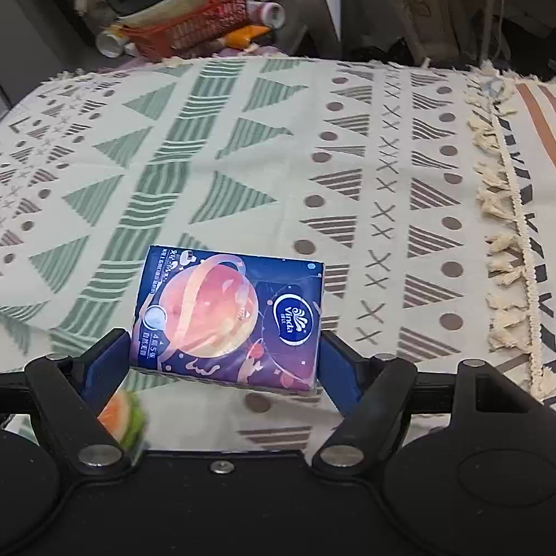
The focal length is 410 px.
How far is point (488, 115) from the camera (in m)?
0.361
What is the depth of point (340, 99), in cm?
41.7
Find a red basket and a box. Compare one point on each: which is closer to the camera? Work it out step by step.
Red basket: pixel (171, 38), depth ~ 55.9 cm
Box: pixel (214, 315), depth ~ 13.2 cm
Comparison: 13.2 < 55.9
Closer: box
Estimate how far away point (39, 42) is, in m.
1.234
